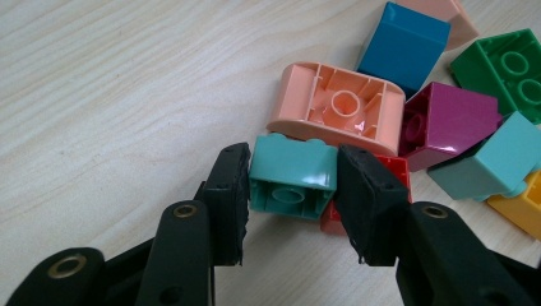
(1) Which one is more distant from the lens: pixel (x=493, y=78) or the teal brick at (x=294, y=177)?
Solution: pixel (x=493, y=78)
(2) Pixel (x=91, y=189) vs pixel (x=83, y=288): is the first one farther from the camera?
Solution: yep
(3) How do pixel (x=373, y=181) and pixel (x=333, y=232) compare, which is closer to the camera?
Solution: pixel (x=373, y=181)
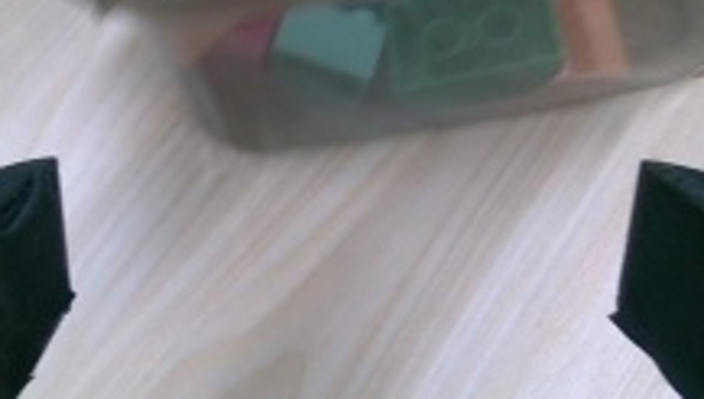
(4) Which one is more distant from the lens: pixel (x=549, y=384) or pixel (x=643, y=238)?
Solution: pixel (x=549, y=384)
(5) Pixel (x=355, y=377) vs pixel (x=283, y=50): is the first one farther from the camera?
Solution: yep
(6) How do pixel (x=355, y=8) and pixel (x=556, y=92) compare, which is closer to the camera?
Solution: pixel (x=355, y=8)
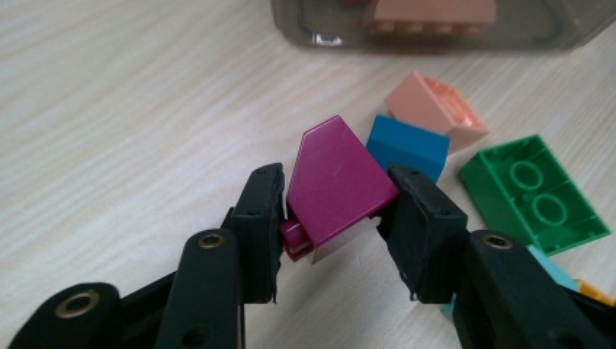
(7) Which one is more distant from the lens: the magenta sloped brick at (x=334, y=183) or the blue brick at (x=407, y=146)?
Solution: blue brick
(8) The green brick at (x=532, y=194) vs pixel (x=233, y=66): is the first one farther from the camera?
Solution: nope
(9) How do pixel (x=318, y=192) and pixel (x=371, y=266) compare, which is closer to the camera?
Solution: pixel (x=318, y=192)
